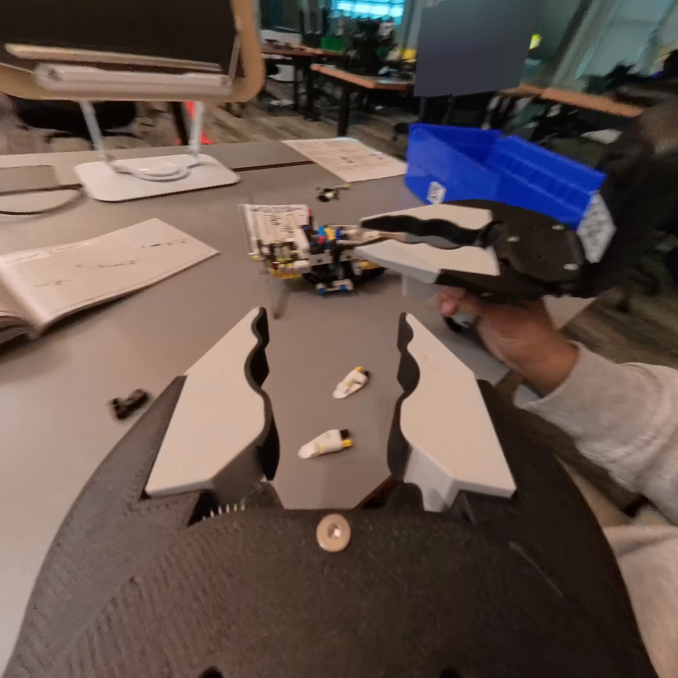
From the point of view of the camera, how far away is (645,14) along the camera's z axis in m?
4.267

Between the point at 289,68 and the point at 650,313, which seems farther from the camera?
the point at 289,68

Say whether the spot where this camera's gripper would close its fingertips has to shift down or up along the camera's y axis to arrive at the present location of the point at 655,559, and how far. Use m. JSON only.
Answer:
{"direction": "down", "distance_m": 0.148}

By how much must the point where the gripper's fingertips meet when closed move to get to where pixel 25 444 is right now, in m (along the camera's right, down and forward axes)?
(-0.205, 0.084, 0.034)

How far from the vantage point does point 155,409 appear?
0.261 feet

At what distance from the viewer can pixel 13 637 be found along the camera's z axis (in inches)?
5.16

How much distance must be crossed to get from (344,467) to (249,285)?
0.223 metres

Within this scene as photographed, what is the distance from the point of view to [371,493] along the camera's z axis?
19.2 cm

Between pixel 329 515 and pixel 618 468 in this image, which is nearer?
pixel 329 515

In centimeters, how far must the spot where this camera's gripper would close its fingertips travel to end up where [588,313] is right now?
204.4

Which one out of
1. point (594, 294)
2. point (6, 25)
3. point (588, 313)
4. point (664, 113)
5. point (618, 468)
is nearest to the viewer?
point (664, 113)

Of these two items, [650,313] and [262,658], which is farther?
[650,313]

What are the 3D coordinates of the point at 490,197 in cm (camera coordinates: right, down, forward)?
(20.7, -19.3, 38.9)

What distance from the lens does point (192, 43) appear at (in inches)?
14.50

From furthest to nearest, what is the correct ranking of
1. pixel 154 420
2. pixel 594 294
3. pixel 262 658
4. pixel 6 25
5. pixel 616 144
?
pixel 6 25, pixel 594 294, pixel 616 144, pixel 154 420, pixel 262 658

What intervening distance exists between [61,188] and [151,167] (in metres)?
0.131

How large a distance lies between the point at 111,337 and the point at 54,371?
0.045 metres

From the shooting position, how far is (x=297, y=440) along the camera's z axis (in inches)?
8.28

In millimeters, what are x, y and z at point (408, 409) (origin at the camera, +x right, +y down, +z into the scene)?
(19, 20, 79)

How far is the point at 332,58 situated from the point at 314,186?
4675 millimetres

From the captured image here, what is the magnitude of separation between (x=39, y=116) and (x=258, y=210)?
185.8 cm

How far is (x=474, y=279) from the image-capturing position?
0.196 metres

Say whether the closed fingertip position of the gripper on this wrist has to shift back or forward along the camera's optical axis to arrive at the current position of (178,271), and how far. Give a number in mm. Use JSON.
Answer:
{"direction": "forward", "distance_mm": 171}

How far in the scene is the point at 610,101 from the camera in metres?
1.117

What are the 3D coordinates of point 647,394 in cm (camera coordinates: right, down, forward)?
(25.4, 4.6, 23.5)

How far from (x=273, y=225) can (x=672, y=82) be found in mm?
1567

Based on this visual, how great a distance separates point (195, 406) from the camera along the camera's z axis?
8.0 centimetres
